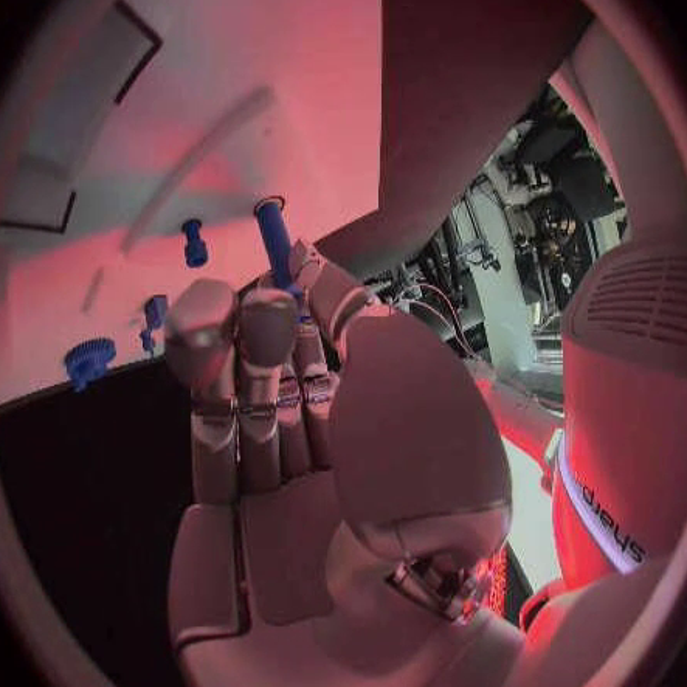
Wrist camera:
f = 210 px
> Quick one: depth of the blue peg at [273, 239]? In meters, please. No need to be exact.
Approx. 0.11 meters
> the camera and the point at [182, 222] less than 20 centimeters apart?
Yes
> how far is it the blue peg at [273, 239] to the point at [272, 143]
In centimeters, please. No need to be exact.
Approx. 4 centimeters
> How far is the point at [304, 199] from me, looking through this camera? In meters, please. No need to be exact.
Approx. 0.14 meters
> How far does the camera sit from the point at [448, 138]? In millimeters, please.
Approx. 131 millimeters
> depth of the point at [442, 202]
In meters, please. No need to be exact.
Approx. 0.27 meters
